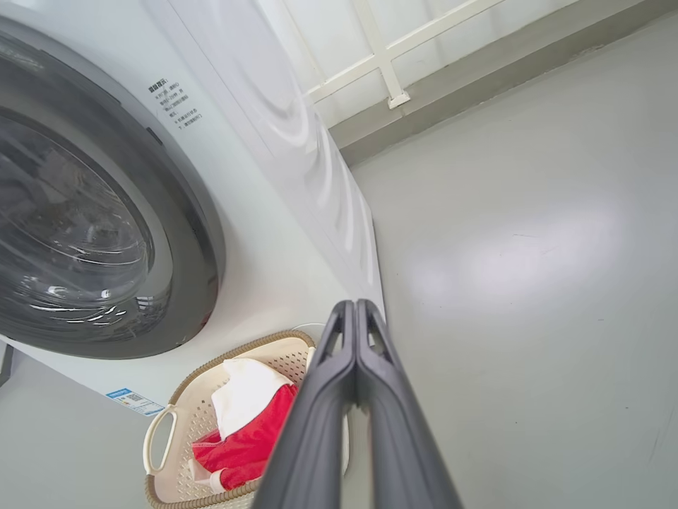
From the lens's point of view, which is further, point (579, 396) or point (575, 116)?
point (575, 116)

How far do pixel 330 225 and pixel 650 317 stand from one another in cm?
47.9

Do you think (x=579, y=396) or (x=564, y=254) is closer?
(x=579, y=396)

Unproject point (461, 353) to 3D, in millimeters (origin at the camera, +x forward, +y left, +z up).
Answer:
(563, -201, -163)

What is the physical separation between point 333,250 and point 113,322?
1.215 ft

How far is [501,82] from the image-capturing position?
1.121 m

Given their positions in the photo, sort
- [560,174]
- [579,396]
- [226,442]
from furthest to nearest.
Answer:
1. [560,174]
2. [226,442]
3. [579,396]

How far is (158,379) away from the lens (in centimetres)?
68.7

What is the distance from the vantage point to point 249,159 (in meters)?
0.402

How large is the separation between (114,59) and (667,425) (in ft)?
2.300

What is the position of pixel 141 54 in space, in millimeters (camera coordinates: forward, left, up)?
(336, 185, 186)

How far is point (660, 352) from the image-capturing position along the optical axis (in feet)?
1.392

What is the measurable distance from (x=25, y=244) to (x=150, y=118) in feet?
1.219

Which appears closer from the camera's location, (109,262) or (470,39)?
(109,262)

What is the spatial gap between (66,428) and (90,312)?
76.1cm

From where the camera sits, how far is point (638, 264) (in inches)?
20.64

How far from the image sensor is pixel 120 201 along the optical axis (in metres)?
0.439

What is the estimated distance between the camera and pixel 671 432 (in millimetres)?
361

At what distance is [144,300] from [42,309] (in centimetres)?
18.4

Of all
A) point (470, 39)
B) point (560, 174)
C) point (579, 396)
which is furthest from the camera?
point (470, 39)

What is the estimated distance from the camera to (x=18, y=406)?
132.9cm

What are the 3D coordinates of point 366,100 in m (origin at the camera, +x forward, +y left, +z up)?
(1.379, -0.103, 0.585)

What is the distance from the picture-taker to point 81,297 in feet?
1.845
